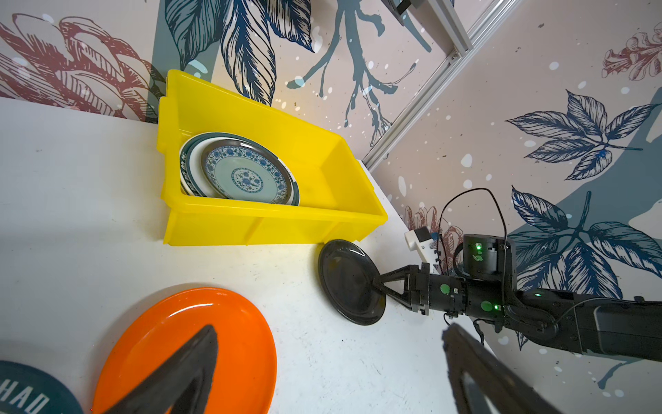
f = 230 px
What's the spacing between the jaw tips and the orange plate at (244, 374)? Round it.
22 cm

Lateral offset direction of the yellow plastic bin at (311, 223) relative to the TCP: left or right?
left

i need the depth for the yellow plastic bin at (311, 223)
Round it.
36 cm

